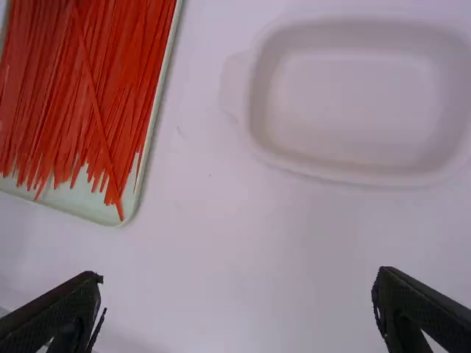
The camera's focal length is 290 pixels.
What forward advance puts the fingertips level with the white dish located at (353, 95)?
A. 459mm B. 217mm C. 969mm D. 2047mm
B.
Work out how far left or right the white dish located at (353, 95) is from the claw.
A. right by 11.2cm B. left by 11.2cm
A.
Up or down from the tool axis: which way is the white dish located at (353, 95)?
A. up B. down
A.
